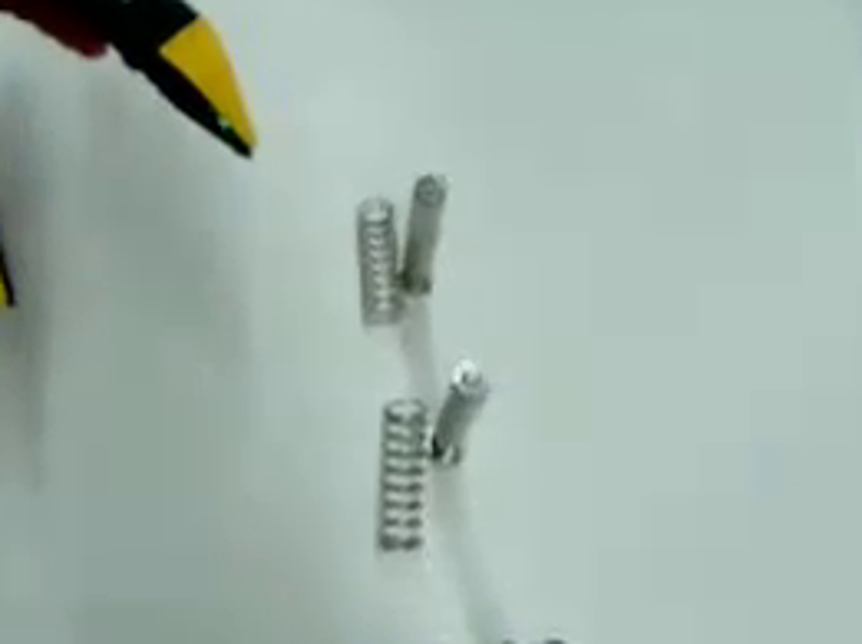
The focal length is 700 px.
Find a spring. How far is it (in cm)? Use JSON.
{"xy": [401, 510], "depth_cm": 23.9}
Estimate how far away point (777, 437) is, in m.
0.273
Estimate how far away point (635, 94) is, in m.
0.359
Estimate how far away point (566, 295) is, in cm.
28.9
